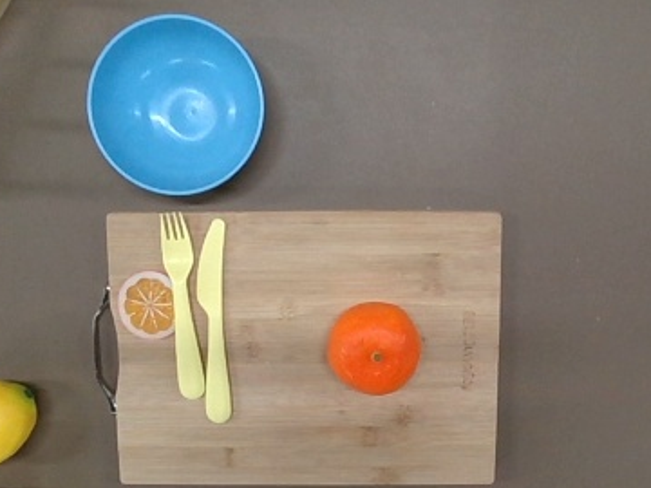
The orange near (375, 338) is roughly 7.2 centimeters across.
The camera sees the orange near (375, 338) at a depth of 53.7 centimeters.
